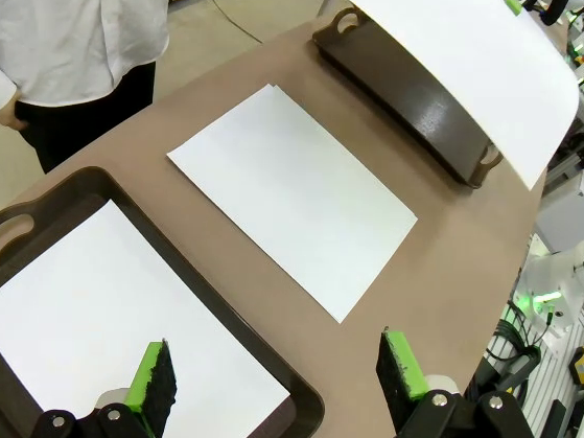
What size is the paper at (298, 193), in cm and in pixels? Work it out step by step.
True span ≈ 29.9 cm
Edges: (220, 119), (379, 271)
Span in the image = √((379 − 220)² + (271 − 119)²) = 220 px
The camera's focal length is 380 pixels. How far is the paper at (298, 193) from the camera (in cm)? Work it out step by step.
Depth = focal length × true span / span in the image = 380 × 29.9 / 220 = 51.6 cm
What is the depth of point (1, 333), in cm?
32.9
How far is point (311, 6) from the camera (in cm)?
215.9
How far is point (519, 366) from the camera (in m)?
0.593
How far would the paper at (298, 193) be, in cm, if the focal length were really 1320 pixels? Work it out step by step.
Depth = focal length × true span / span in the image = 1320 × 29.9 / 220 = 179.4 cm
